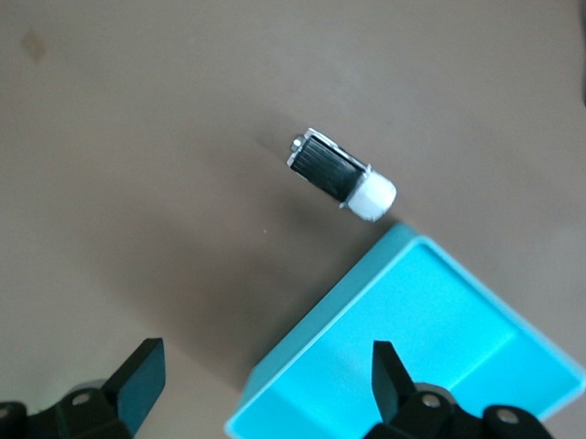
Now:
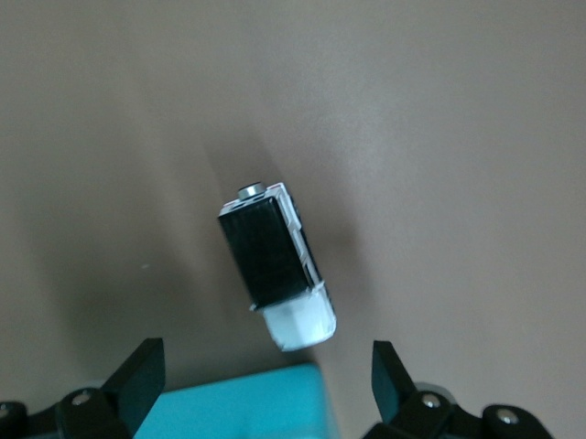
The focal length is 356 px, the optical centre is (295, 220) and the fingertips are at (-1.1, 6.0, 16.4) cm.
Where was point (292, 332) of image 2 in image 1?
[372, 206]
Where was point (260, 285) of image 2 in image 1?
[336, 189]
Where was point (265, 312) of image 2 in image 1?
[349, 204]
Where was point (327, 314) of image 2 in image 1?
[384, 182]
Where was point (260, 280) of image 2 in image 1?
[334, 186]
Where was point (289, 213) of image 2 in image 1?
[325, 140]
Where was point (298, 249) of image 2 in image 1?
[343, 152]
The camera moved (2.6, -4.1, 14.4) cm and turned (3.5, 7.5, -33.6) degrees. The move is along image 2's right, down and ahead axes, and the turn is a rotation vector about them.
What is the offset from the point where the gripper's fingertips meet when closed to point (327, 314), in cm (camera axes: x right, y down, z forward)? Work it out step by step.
In image 1: (384, 182)
Lens distortion: small
Without the rotation = (384, 182) rotated by (-3.5, -7.5, 33.6) degrees = (338, 244)
Parallax in y = 244 - 314 = -70 px
Pixels from centre = 244 - 220 = 24 px
Depth = (focal length · move down - pixels from centre · move ahead) / parallax = (356 · (-4.1) - 24 · 14.4) / (-70) = (-1459.6 - 345.6) / (-70) = -1805.2 / (-70) = 25.8 cm
Right of the camera = (x - centre x) · depth / focal length = (327 - 295) · 25.8 / 356 = 2.3 cm
Down from the camera = (y - centre y) · depth / focal length = (314 - 220) · 25.8 / 356 = 6.8 cm
Offset = (right, down, depth) - fingertips = (2.3, 6.8, 25.8) - (-1.1, 6.0, 16.4) = (3.4, 0.8, 9.4) cm
Would closing now pinch that exact spot? no
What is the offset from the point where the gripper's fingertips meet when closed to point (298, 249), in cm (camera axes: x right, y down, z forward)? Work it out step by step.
In image 1: (343, 152)
Lens distortion: small
Without the rotation = (343, 152) rotated by (-3.5, -7.5, 33.6) degrees = (321, 198)
Parallax in y = 198 - 249 = -51 px
Pixels from centre = 198 - 220 = -22 px
Depth = (focal length · move down - pixels from centre · move ahead) / parallax = (356 · (-4.1) - (-22) · 14.4) / (-51) = (-1459.6 - (-316.8)) / (-51) = -1142.8 / (-51) = 22.4 cm
Right of the camera = (x - centre x) · depth / focal length = (298 - 295) · 22.4 / 356 = 0.2 cm
Down from the camera = (y - centre y) · depth / focal length = (249 - 220) · 22.4 / 356 = 1.8 cm
Offset = (right, down, depth) - fingertips = (0.2, 1.8, 22.4) - (-1.1, 6.0, 16.4) = (1.3, -4.2, 6.0) cm
Would closing now pinch that exact spot? no
